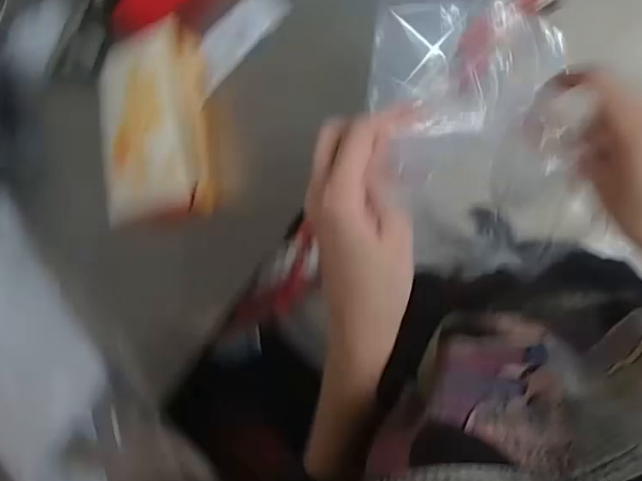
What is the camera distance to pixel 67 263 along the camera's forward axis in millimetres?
628

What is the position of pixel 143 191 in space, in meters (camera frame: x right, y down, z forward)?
(-0.187, -0.045, 0.526)

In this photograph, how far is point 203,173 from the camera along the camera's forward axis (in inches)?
21.11

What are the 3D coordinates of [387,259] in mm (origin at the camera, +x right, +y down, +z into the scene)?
(35, 10, 281)

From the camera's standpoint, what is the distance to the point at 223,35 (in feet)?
1.832

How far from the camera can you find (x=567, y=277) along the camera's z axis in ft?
1.396

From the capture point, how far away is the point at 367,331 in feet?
0.956

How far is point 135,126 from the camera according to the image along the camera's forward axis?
0.521m

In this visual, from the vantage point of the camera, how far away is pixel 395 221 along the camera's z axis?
28.4 centimetres

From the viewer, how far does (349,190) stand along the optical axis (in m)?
0.276

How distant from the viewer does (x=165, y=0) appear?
1.862 ft
